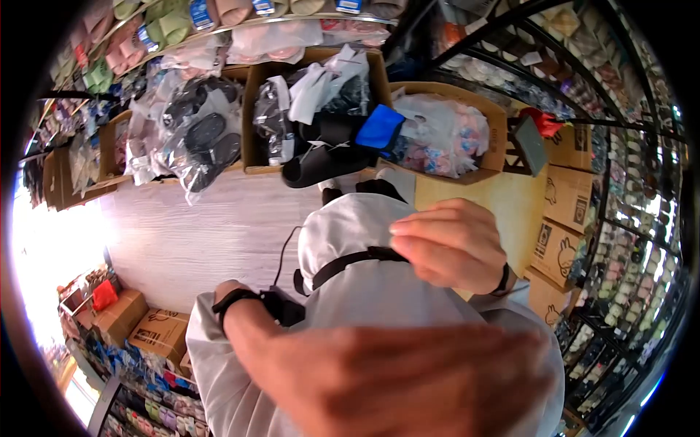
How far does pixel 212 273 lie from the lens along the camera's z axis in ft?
4.990

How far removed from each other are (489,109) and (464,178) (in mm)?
459

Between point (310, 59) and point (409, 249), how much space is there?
0.736 m

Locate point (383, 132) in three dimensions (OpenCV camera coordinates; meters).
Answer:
(0.080, -0.261, 0.630)

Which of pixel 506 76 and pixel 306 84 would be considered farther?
pixel 506 76

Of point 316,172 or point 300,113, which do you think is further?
point 316,172

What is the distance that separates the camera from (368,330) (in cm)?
9.3

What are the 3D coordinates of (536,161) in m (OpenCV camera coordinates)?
(1.311, -0.427, 1.201)

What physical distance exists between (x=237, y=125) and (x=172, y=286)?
1702 mm

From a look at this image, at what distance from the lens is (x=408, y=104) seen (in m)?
0.923

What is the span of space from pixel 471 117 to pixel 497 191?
119.9 cm

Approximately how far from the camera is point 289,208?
1550mm

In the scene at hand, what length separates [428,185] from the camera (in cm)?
168.0

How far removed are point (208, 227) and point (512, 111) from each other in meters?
2.711

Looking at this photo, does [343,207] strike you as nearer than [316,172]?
Yes

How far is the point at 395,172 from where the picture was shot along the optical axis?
1.526 metres

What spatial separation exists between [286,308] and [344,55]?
628 millimetres

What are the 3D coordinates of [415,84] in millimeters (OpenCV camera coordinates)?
(287, -663, 923)

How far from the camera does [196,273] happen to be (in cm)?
149.2

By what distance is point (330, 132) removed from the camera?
0.605m

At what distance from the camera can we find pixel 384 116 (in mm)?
609
